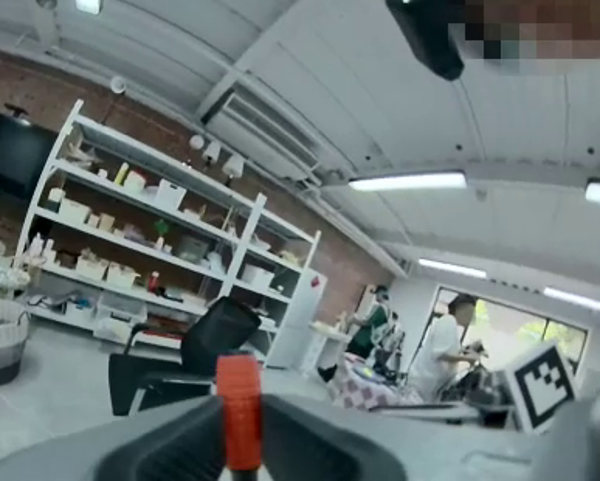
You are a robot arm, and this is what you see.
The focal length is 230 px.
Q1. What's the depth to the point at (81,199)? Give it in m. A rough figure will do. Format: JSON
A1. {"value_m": 1.79}

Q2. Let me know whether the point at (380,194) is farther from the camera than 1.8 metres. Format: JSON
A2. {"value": true}

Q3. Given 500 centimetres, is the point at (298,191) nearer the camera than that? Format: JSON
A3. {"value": true}

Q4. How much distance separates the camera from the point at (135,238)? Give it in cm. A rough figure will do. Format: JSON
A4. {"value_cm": 181}

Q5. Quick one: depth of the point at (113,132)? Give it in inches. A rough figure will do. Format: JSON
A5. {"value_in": 62}

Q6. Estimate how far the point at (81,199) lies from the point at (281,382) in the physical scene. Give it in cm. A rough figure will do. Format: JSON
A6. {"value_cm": 326}

